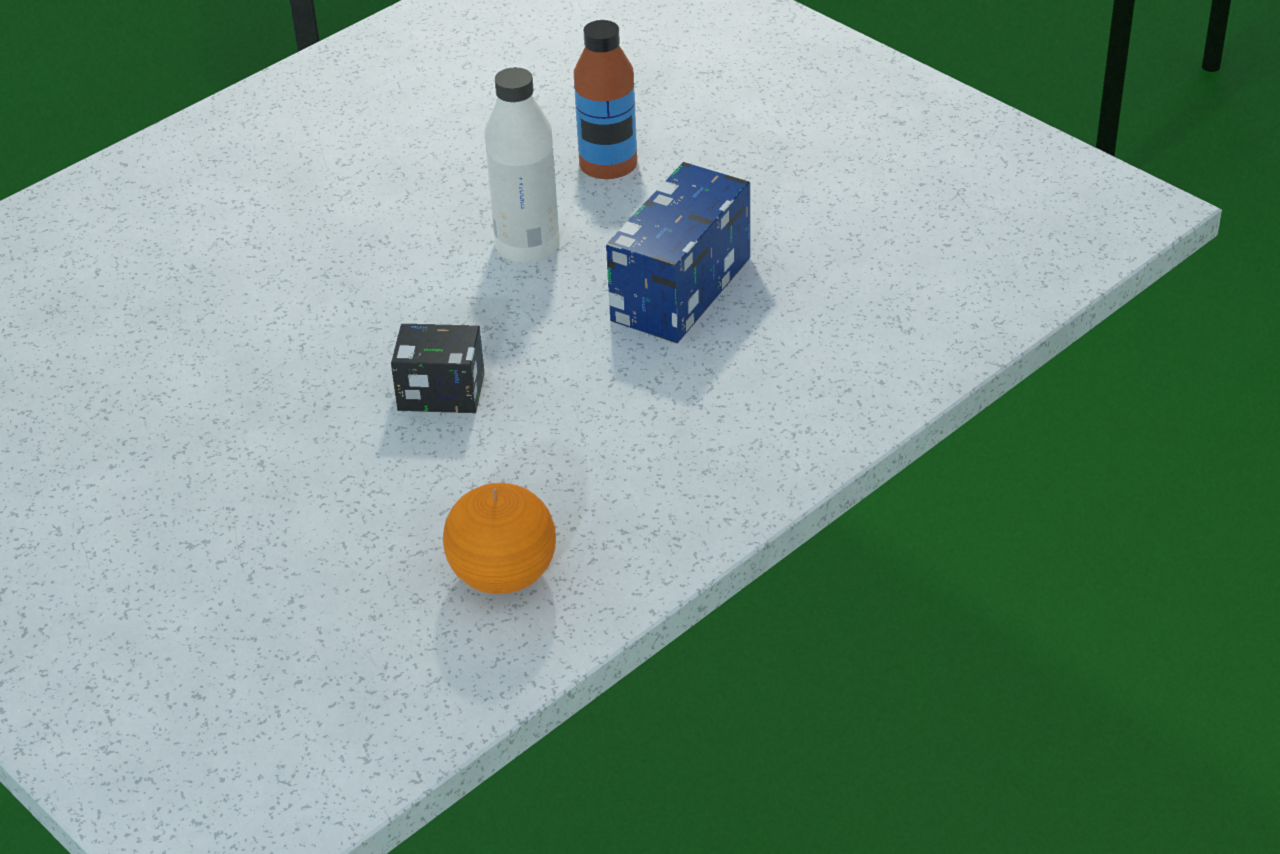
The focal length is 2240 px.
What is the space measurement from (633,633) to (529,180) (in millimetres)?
433

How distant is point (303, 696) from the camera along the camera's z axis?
1491 mm

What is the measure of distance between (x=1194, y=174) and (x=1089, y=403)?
1.789ft

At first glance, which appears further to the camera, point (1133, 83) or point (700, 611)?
point (1133, 83)

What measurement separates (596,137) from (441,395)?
32.1cm

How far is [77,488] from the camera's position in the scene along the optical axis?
165.0cm

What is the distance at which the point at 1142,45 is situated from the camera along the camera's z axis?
3511 mm

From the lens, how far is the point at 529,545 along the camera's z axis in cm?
151.3

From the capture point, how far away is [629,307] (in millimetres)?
1752

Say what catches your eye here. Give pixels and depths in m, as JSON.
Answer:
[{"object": "bottle", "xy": [521, 171], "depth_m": 1.774}]

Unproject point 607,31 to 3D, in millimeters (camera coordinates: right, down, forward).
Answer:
(-27, -326, 1845)

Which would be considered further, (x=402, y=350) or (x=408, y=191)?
(x=408, y=191)

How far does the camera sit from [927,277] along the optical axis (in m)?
1.802

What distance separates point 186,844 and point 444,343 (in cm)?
45.1

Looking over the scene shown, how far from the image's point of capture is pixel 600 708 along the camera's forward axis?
253.0cm

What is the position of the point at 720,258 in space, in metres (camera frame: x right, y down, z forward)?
(0.064, -0.134, 1.773)

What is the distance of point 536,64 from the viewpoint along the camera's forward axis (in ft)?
6.747

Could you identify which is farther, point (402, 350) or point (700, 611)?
point (402, 350)
